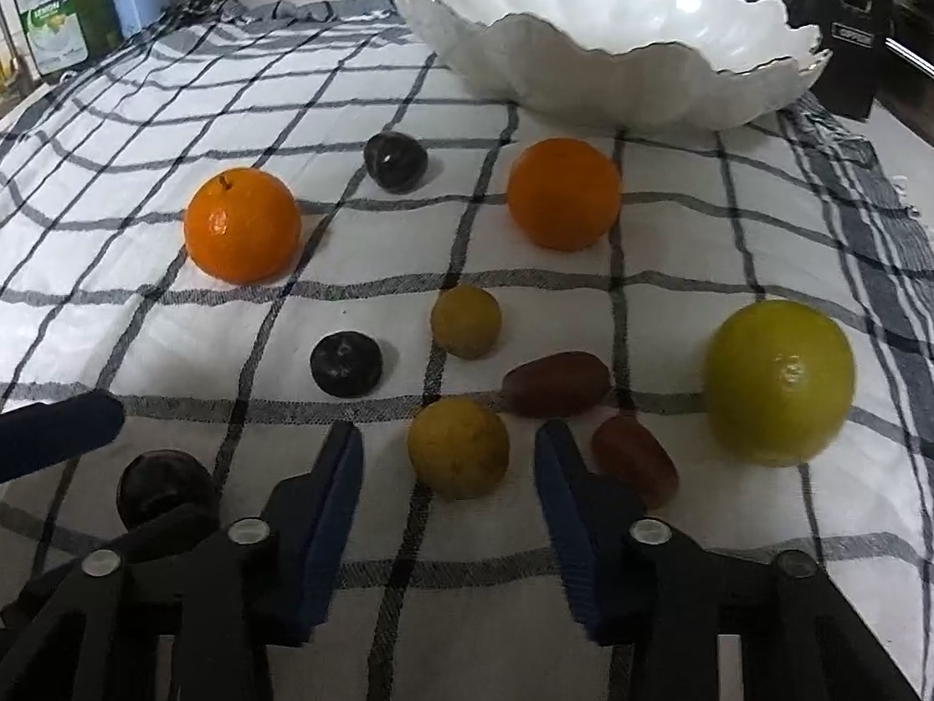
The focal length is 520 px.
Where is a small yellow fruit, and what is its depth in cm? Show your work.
Location: (457, 437)
Endpoints: (408, 448), (509, 448)
Apparent size = 509 − 408 = 101 px
Real size ≈ 2.5 cm
Depth = focal length × real size / apparent size = 520 × 2.5 / 101 = 12.9 cm
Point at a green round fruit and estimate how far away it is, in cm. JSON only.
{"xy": [777, 362], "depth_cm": 11.2}
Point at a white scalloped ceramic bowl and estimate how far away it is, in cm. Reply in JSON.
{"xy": [722, 48], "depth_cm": 31.6}
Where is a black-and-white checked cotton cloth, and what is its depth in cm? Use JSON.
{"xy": [448, 679], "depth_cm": 9.8}
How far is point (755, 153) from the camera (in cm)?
25.3
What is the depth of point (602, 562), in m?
0.07
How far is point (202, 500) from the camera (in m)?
0.12
